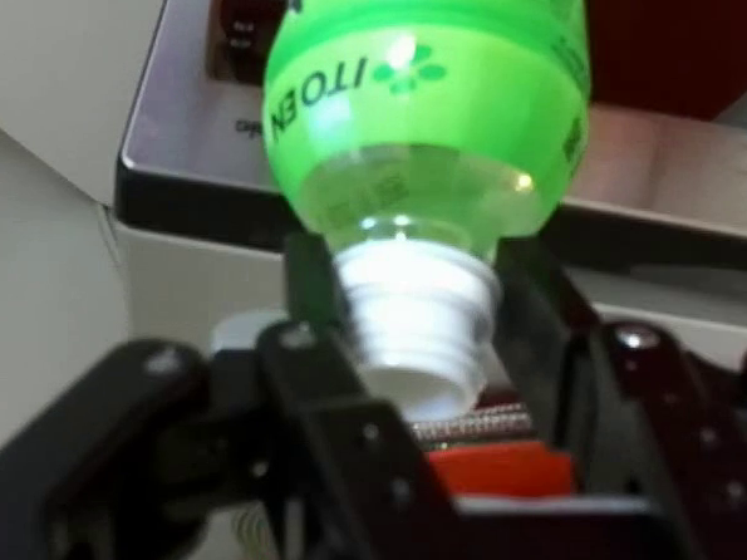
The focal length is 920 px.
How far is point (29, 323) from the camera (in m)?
0.806
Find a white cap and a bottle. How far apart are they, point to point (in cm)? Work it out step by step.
White cap: pixel (418, 286), depth: about 15.7 cm
Bottle: pixel (429, 50), depth: about 16.8 cm
Offset across the image: about 4.2 cm
Depth offset = 16.8 - 15.7 = 1.1 cm
Distance = sqrt(offset across the image^2 + depth offset^2) = sqrt(4.2^2 + 1.1^2) = 4.3 cm
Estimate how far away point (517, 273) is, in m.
0.155
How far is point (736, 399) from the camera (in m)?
0.121
